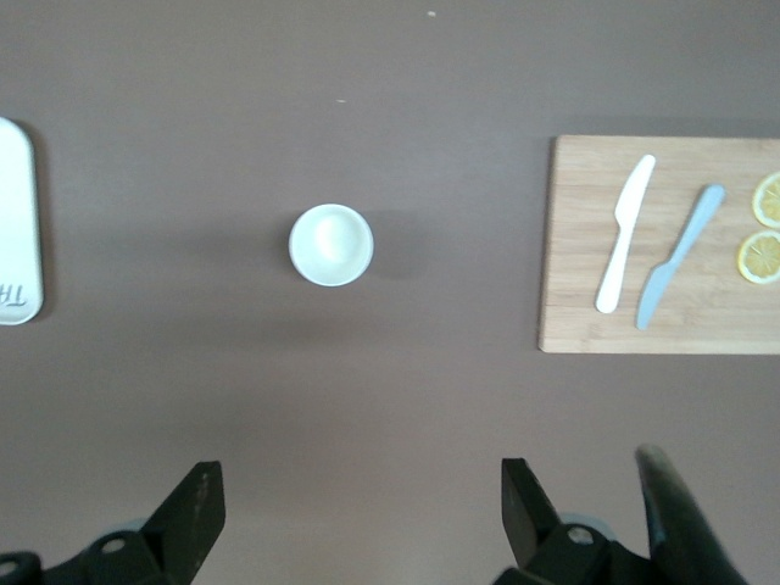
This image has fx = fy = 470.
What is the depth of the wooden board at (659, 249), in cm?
52.5
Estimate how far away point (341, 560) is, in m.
0.595
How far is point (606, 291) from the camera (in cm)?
52.9
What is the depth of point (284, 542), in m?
0.588
